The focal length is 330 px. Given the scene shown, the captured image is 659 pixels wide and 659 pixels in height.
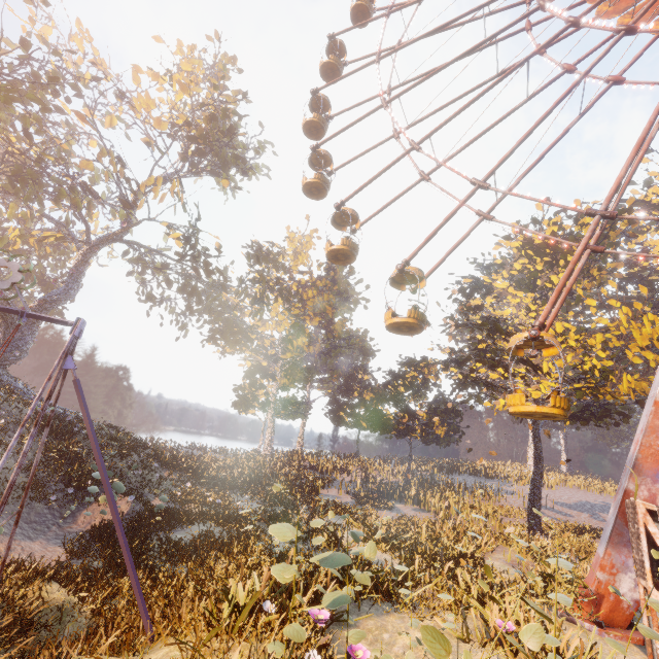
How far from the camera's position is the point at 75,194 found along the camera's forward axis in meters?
17.7

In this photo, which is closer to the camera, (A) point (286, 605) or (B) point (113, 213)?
(A) point (286, 605)

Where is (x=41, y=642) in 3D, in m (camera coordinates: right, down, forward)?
(-6.09, 6.62, 6.98)

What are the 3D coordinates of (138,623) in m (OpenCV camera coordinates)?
(-4.25, 6.53, 7.32)

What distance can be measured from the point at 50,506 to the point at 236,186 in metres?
27.5

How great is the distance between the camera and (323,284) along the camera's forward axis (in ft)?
140

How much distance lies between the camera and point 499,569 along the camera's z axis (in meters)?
14.3

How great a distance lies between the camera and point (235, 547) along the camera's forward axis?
462 inches

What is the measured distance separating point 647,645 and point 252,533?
12.5m

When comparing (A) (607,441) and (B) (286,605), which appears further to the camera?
(A) (607,441)

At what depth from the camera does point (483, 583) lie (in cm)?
569

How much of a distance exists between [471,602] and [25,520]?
1580cm

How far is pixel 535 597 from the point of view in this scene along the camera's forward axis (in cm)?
1192

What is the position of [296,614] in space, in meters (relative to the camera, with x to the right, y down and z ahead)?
(-0.70, 5.97, 6.91)

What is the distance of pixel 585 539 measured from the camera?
19.8 m

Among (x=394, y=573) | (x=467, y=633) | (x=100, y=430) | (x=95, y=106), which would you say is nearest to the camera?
(x=467, y=633)

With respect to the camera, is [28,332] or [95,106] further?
[95,106]

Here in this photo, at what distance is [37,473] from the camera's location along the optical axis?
14297 mm

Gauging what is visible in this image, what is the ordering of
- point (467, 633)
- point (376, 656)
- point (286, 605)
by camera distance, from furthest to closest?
point (467, 633) → point (286, 605) → point (376, 656)

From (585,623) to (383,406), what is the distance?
3321cm

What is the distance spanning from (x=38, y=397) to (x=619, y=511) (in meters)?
17.1

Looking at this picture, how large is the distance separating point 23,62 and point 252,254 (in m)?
24.2

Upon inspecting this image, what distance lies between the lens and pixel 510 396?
10.6 metres
